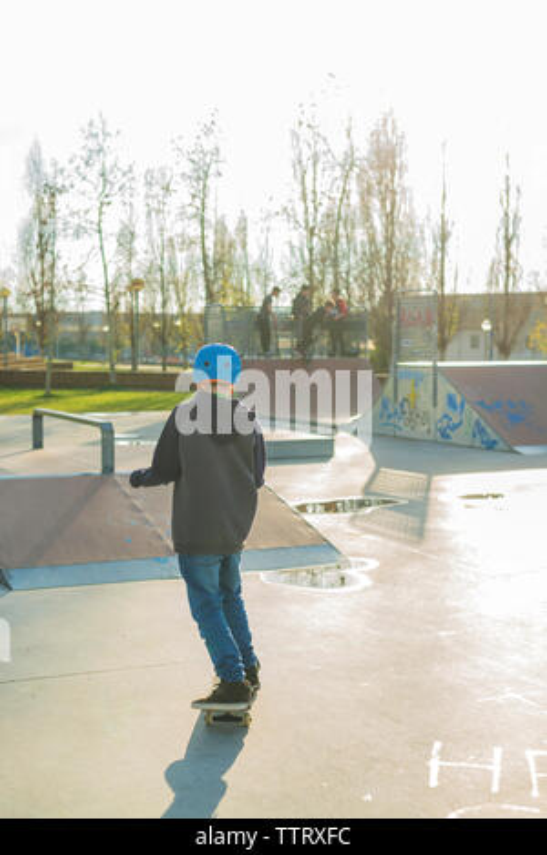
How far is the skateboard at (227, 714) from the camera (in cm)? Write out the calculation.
Endpoints: (203, 716), (251, 716)
Actual size ≈ 20.8 cm
Apparent size = 251 - 203 = 48 px
Focal length ≈ 940 px
Distance from the camera = focal length · actual size / apparent size = 940 · 20.8 / 48 = 407.3 cm
